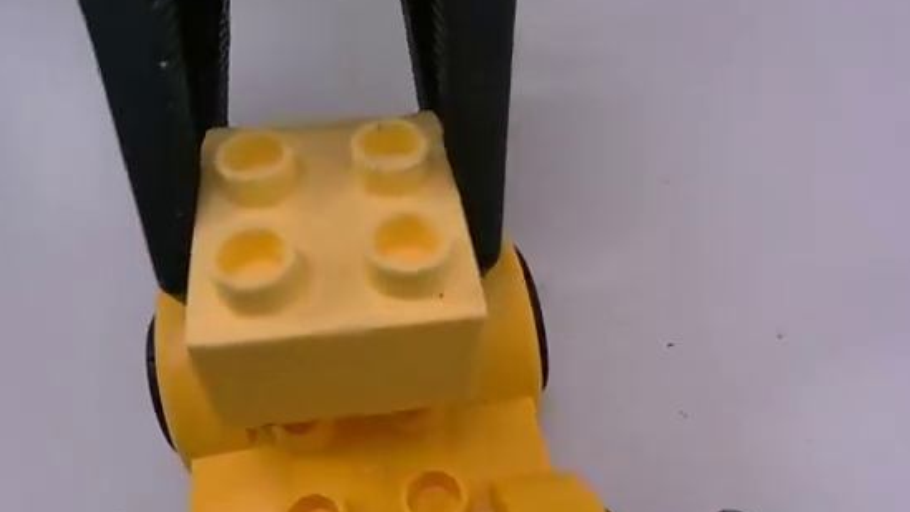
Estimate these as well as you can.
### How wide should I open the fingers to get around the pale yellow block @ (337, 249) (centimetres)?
3.2

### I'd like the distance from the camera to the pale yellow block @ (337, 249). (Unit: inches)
3.0

